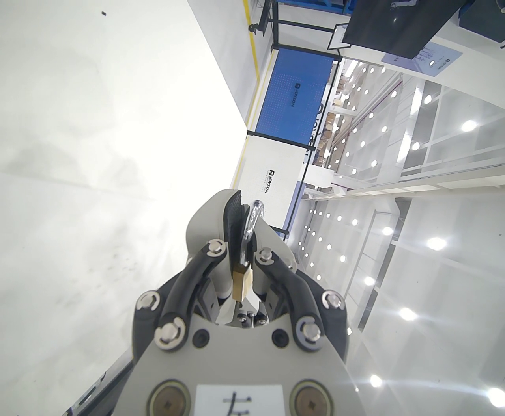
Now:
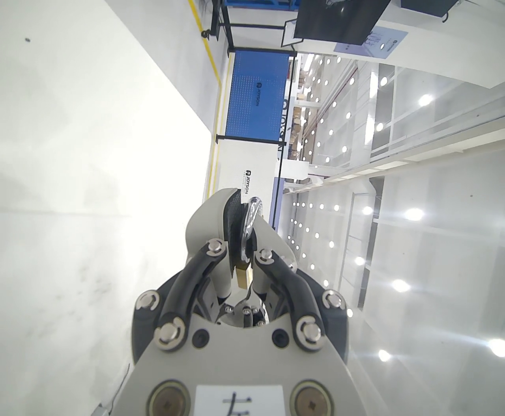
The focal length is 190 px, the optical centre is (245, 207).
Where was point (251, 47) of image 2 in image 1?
[296, 46]
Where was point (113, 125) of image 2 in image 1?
[169, 111]
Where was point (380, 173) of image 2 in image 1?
[408, 194]
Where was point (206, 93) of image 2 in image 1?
[243, 86]
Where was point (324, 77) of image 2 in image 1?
[365, 85]
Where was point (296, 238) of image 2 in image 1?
[307, 245]
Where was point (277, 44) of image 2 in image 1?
[323, 46]
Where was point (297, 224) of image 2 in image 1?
[311, 231]
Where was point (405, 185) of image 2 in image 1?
[432, 211]
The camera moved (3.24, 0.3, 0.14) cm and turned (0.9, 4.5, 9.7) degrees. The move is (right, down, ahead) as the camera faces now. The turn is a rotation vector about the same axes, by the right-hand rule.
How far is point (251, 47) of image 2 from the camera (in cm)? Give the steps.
In image 1: (296, 46)
Lens distortion: too large to triangulate
Estimated depth ≈ 292.6 cm
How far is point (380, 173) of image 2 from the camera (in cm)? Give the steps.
In image 1: (408, 194)
Lens distortion: too large to triangulate
Estimated depth ≈ 402.3 cm
